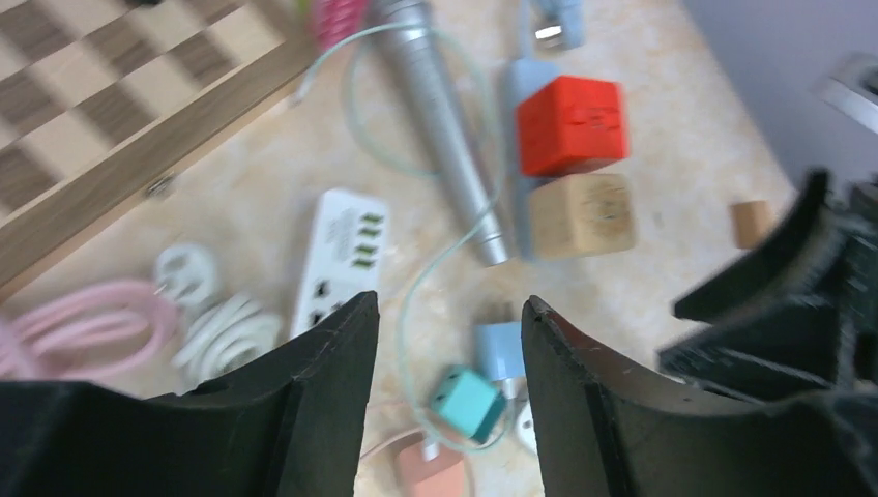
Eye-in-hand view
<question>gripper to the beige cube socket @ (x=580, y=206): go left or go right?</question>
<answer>Right.</answer>
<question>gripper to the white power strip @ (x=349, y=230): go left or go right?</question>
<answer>Left.</answer>
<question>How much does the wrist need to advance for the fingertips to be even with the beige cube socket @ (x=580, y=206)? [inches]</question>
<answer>About 5.5 in.</answer>
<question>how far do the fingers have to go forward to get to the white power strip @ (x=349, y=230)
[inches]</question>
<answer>About 4.8 in.</answer>
